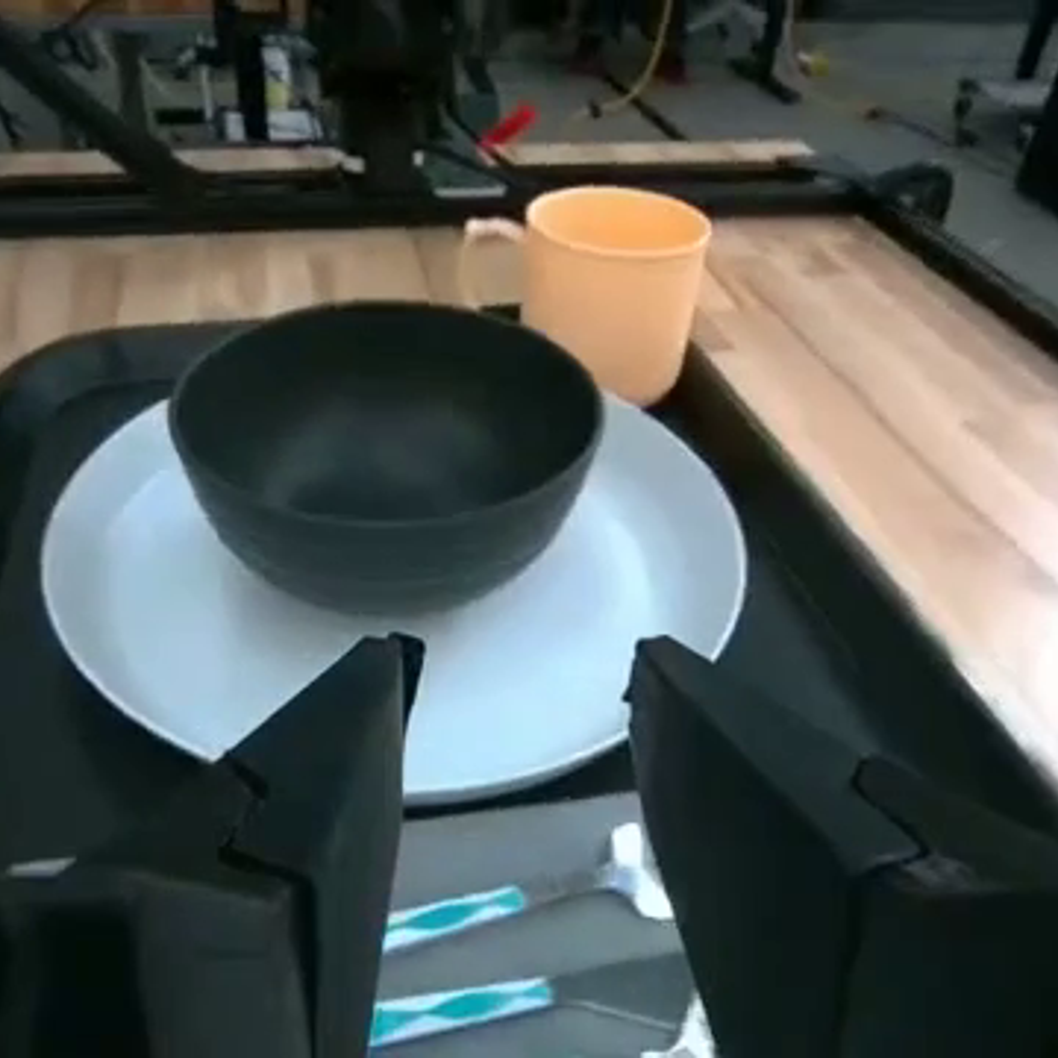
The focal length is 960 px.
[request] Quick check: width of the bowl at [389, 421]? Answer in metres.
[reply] 0.140 metres
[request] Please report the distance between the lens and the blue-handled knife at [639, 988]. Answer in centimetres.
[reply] 24.6 centimetres
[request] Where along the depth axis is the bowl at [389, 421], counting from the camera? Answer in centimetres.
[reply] 38.6 centimetres
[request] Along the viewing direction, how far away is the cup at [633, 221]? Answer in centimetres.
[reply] 47.1 centimetres
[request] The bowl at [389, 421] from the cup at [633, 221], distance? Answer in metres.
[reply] 0.179 metres
